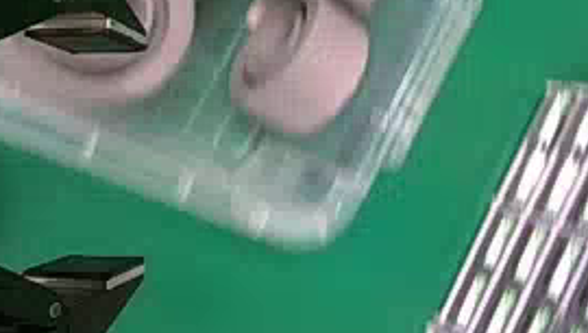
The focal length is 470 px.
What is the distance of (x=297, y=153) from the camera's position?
1.153ft

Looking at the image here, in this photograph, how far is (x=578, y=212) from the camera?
0.466 m

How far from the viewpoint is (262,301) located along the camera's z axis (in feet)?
1.464

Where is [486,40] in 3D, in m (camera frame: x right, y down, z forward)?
(0.215, -0.141, 0.500)

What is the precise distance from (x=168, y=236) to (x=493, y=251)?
0.360 meters

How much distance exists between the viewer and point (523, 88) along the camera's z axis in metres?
0.541

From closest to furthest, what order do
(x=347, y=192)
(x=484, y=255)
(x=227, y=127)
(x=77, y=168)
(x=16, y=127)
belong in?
(x=16, y=127)
(x=347, y=192)
(x=77, y=168)
(x=227, y=127)
(x=484, y=255)

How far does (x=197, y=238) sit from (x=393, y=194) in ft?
0.672

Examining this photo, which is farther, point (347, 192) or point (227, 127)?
point (227, 127)

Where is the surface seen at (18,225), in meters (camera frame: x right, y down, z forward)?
(-0.189, 0.041, 0.348)

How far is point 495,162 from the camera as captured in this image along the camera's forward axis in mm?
548

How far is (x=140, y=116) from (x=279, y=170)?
110 millimetres

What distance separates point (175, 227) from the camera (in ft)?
1.297

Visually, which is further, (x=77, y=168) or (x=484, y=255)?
(x=484, y=255)

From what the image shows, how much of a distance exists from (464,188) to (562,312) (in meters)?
0.166

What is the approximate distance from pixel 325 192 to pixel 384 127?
0.056m

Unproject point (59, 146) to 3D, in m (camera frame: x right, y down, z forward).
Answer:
(-0.099, -0.009, 0.212)

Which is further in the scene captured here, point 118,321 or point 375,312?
point 375,312

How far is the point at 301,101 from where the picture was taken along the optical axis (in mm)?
308

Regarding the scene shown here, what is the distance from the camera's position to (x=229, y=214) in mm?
259

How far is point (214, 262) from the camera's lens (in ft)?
1.369

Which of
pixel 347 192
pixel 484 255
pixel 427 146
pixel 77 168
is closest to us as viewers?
pixel 347 192
